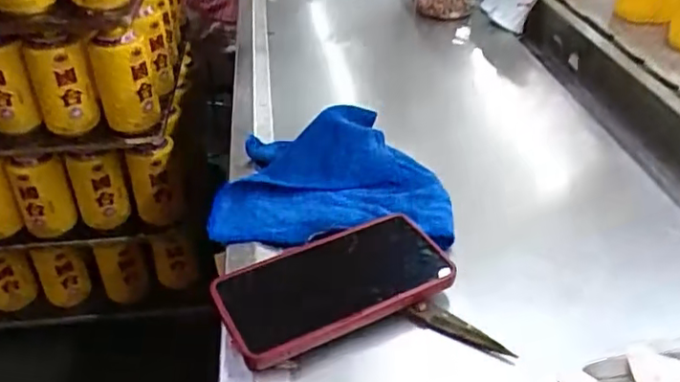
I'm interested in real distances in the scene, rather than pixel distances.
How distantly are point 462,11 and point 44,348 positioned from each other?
108.0 centimetres

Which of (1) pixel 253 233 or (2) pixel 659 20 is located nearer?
(1) pixel 253 233

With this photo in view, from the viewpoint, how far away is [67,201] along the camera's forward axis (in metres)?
1.07

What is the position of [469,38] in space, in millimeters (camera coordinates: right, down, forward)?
(235, -277, 1113)

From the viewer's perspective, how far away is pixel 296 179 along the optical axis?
1.862ft

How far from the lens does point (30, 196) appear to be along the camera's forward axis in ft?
3.42

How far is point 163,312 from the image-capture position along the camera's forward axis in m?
1.27

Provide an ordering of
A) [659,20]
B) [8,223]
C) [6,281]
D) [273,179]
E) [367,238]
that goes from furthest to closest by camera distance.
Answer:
1. [6,281]
2. [8,223]
3. [659,20]
4. [273,179]
5. [367,238]

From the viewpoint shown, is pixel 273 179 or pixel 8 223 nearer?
pixel 273 179

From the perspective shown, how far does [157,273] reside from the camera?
1.23 m

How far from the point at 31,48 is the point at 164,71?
0.755 feet

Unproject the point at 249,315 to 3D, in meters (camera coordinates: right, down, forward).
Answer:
(-0.070, 0.095, 0.468)

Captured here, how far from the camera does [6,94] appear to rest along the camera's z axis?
96.9 cm

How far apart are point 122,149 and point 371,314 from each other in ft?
2.38

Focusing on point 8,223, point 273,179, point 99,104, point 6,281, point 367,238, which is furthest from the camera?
point 6,281

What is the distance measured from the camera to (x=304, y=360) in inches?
16.12

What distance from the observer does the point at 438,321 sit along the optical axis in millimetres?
430

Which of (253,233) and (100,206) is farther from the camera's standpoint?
(100,206)

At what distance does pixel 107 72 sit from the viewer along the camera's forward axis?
3.040ft

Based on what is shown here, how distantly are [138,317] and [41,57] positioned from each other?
587 millimetres

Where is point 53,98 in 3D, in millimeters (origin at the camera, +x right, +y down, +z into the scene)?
(-455, -147, 961)

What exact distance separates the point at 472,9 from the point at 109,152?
682 millimetres

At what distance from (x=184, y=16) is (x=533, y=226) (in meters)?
0.94
